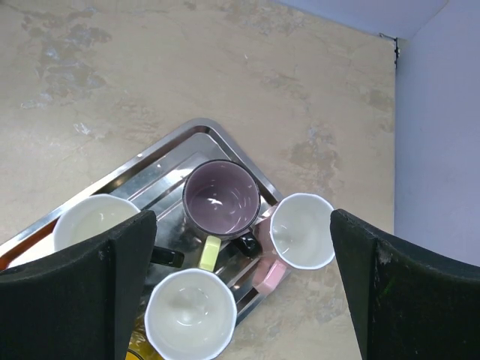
On which side of the pink cup seen at (302, 231) does the gripper appear in the picture, right or left?

Left.

Measured against the pink cup seen at (302, 231), does the steel tray seen at (161, 145) sit left or right in the frame?

Left.

To place the pink cup seen at (302, 231) at the steel tray seen at (161, 145), would a person move it down or up in the picture?

Up.

